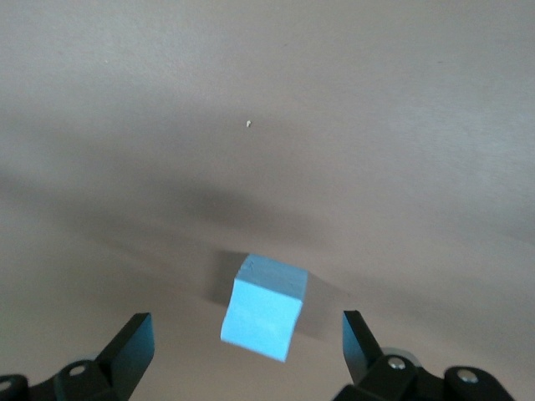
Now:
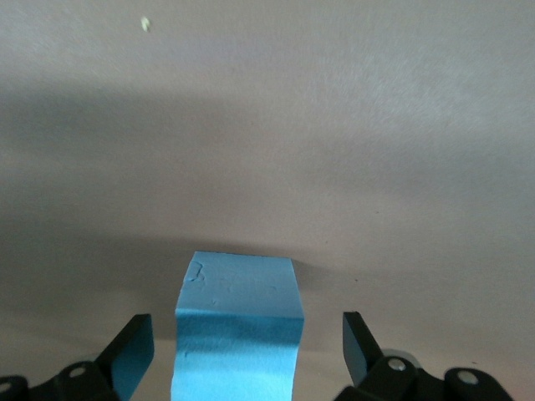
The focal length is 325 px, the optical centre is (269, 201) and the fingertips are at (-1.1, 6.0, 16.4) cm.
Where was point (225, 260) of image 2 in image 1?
[266, 262]
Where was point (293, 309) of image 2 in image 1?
[298, 295]
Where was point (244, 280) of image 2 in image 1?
[275, 275]
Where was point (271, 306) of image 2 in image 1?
[286, 291]
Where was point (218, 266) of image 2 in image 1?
[262, 265]
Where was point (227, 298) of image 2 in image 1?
[262, 281]
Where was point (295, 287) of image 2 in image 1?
[304, 286]
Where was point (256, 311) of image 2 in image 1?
[277, 291]
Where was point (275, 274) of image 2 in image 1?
[294, 277]
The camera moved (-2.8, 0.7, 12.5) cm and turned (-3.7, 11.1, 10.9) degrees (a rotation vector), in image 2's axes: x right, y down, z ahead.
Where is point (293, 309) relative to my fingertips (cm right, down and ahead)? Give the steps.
Same point in image 1: (298, 295)
Lens distortion: small
Without the rotation = (298, 295) rotated by (3.7, -11.1, -10.9) degrees = (250, 271)
Disparity in x = 250 - 293 = -43 px
Pixels from centre = 250 - 269 = -19 px
Depth = (focal length * move right - pixels from centre * move ahead) / disparity = (325 * (-2.8) - (-19) * 12.5) / (-43) = (-910 - (-237.5)) / (-43) = -672.5 / (-43) = 15.6 cm
Right of the camera = (x - centre x) * depth / focal length = (293 - 269) * 15.6 / 325 = 1.2 cm
Down from the camera = (y - centre y) * depth / focal length = (309 - 201) * 15.6 / 325 = 5.2 cm
From the fingertips = (right, down, depth) - fingertips = (1.2, 5.2, 15.6) - (-1.1, 6.0, 16.4) = (2.3, -0.8, -0.8) cm
Between the fingers? maybe
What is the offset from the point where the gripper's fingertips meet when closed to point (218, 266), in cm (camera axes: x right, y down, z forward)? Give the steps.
Same point in image 1: (262, 265)
Lens distortion: small, but there's too little parallax to triangulate reliably
Estimated depth ≈ 17.9 cm
Right of the camera = (x - centre x) * depth / focal length = (218 - 269) * 17.9 / 325 = -2.8 cm
Down from the camera = (y - centre y) * depth / focal length = (266 - 201) * 17.9 / 325 = 3.6 cm
From the fingertips = (right, down, depth) - fingertips = (-2.8, 3.6, 17.9) - (-1.1, 6.0, 16.4) = (-1.7, -2.4, 1.5) cm
Between the fingers? no
